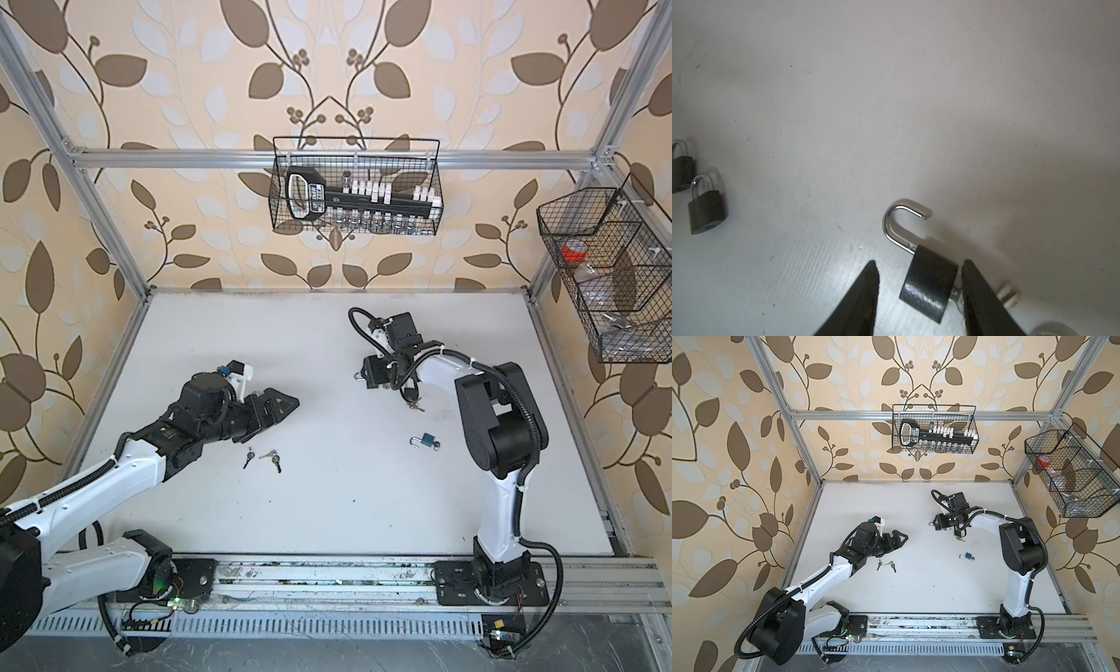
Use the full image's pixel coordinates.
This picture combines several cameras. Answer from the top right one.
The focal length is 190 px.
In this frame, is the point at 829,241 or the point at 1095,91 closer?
the point at 1095,91

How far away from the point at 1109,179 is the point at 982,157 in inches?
2.75

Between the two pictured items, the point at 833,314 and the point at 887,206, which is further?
the point at 887,206

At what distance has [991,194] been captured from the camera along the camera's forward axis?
0.379 ft

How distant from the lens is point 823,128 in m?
0.172

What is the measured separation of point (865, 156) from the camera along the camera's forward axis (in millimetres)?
153

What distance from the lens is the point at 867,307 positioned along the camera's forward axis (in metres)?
0.082

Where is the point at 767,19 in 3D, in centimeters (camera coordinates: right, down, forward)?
(-13.3, -14.7, 21.5)

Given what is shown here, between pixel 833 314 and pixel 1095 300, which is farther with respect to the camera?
pixel 1095 300

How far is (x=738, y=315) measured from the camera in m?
0.185

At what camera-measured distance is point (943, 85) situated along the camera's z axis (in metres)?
0.135

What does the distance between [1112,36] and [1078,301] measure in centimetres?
14.9

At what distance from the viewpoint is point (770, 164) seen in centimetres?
19.0

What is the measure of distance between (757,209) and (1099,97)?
0.273 metres

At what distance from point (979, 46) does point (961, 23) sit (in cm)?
2.3

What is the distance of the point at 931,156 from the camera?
133 millimetres

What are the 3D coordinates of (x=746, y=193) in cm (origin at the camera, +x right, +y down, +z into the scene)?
(-13.8, 2.2, 19.8)
